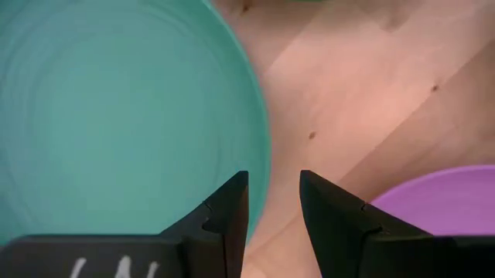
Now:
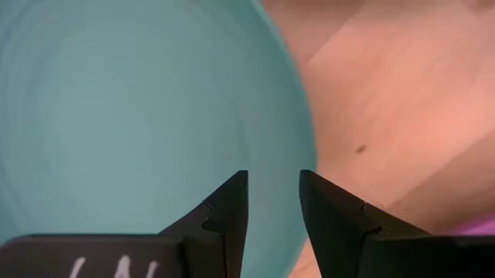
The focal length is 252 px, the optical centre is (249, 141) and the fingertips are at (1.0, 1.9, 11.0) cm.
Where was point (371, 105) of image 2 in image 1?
[318, 100]
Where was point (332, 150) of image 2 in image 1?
[287, 139]
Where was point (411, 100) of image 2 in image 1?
[348, 95]
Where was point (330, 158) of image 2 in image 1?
[286, 145]
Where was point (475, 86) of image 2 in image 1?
[395, 82]
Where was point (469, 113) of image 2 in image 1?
[393, 103]
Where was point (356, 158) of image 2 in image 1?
[309, 143]
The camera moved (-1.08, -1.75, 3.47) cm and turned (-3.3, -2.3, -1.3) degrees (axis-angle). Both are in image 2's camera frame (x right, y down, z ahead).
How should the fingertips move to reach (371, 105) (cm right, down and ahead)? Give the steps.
Same point in image 1: (318, 100)
Lens distortion: small
Without the rotation = (318, 100) rotated by (3.3, 2.3, 1.3) degrees = (331, 86)
Parallax in x = 331 - 371 = -40 px
Pixels from centre = 331 - 249 = 82 px
Depth = (focal length · move right - pixels from centre · move ahead) / parallax = (252 · (-1.08) - 82 · 3.47) / (-40) = (-272.16 - 284.54) / (-40) = -556.7 / (-40) = 13.9 cm
Right of the camera = (x - centre x) · depth / focal length = (371 - 249) · 13.9 / 252 = 6.7 cm
Down from the camera = (y - centre y) · depth / focal length = (105 - 141) · 13.9 / 252 = -2.0 cm
Offset = (right, down, depth) - fingertips = (6.7, -2.0, 13.9) - (1.0, 1.9, 11.0) = (5.7, -3.9, 2.9) cm
Between the fingers? no
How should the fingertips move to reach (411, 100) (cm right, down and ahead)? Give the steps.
Same point in image 1: (348, 95)
Lens distortion: small
Without the rotation = (348, 95) rotated by (3.3, 2.3, 1.3) degrees = (362, 81)
Parallax in x = 362 - 411 = -49 px
Pixels from centre = 362 - 249 = 113 px
Depth = (focal length · move right - pixels from centre · move ahead) / parallax = (252 · (-1.08) - 113 · 3.47) / (-49) = (-272.16 - 392.11) / (-49) = -664.27 / (-49) = 13.6 cm
Right of the camera = (x - centre x) · depth / focal length = (411 - 249) · 13.6 / 252 = 8.7 cm
Down from the camera = (y - centre y) · depth / focal length = (100 - 141) · 13.6 / 252 = -2.2 cm
Offset = (right, down, depth) - fingertips = (8.7, -2.2, 13.6) - (1.0, 1.9, 11.0) = (7.7, -4.1, 2.6) cm
Between the fingers? no
